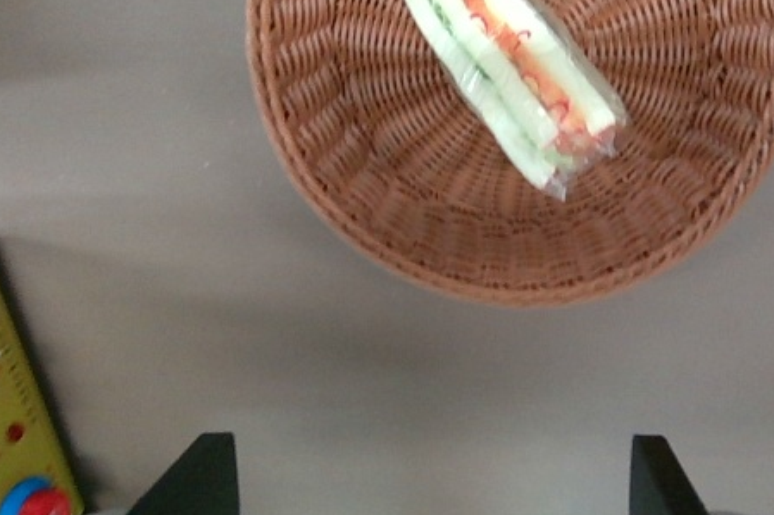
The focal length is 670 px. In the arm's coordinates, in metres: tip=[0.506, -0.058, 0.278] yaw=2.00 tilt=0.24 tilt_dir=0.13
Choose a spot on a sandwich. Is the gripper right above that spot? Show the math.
Sandwich: pixel (509, 62)
Spot straight below the gripper: (497, 146)
Error right in the picture ≈ 0.010 m
Error up in the picture ≈ 0.063 m
Picture right, in the arm's axes = (cos(yaw), sin(yaw)) = (cos(2.00), sin(2.00)) = (-0.416, 0.909)
Picture up, in the arm's axes = (-sin(yaw), cos(yaw)) = (-0.909, -0.416)
Move = error right · picture right + error up · picture up = 0.010 · (-0.416, 0.909) + 0.063 · (-0.909, -0.416) = (-0.061, -0.017) m
Target = tip + move = (0.506, -0.058) + (-0.061, -0.017) = (0.445, -0.075) m
Length of the move = √((-0.061)² + (-0.017)²) = 0.063 m
Lined up (within 0.02 m)? 0.063 ≥ 0.02, so no
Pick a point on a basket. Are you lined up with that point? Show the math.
Basket: pixel (347, 152)
Spot straight below the gripper: (497, 146)
Error right in the picture ≈ -0.091 m
Error up in the picture ≈ -0.001 m
Picture right, in the arm's axes = (cos(yaw), sin(yaw)) = (cos(2.00), sin(2.00)) = (-0.416, 0.909)
Picture up, in the arm's axes = (-sin(yaw), cos(yaw)) = (-0.909, -0.416)
Move = error right · picture right + error up · picture up = -0.091 · (-0.416, 0.909) + (-0.001) · (-0.909, -0.416) = (0.039, -0.082) m
Target = tip + move = (0.506, -0.058) + (0.039, -0.082) = (0.545, -0.140) m
Length of the move = √(0.039² + (-0.082)²) = 0.091 m
Lined up (within 0.02 m)? 0.091 ≥ 0.02, so no
